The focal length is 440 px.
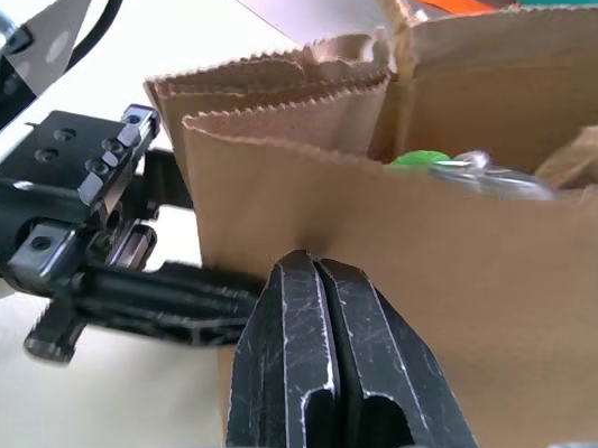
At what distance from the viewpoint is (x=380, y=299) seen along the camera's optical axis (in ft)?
0.237

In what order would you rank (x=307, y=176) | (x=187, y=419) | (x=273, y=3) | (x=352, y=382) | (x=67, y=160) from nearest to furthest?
1. (x=352, y=382)
2. (x=307, y=176)
3. (x=67, y=160)
4. (x=187, y=419)
5. (x=273, y=3)

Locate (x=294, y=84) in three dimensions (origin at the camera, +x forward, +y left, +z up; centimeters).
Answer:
(11.9, 0.1, 3.8)

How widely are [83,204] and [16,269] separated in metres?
0.024

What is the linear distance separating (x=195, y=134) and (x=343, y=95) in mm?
45

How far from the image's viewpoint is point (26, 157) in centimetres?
12.4

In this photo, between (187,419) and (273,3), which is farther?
(273,3)

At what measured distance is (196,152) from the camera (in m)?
0.094

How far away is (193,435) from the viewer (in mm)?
173

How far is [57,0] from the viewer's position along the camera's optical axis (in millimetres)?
94

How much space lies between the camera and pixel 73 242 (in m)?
0.122

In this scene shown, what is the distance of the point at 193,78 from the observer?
0.115 metres

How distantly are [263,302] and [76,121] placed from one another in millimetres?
106

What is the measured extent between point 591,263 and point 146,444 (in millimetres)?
164

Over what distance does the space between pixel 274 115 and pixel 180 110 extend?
0.108 ft

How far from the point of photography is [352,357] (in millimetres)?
62

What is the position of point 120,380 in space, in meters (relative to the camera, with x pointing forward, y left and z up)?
(0.184, 0.076, -0.066)

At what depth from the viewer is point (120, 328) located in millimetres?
128

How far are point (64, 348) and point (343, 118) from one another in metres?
0.100

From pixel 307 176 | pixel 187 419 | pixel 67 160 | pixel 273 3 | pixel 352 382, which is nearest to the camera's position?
pixel 352 382

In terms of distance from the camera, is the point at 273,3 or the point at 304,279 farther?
the point at 273,3

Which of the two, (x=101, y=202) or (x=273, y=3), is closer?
(x=101, y=202)

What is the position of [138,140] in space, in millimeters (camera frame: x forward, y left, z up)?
(147, 54, 28)
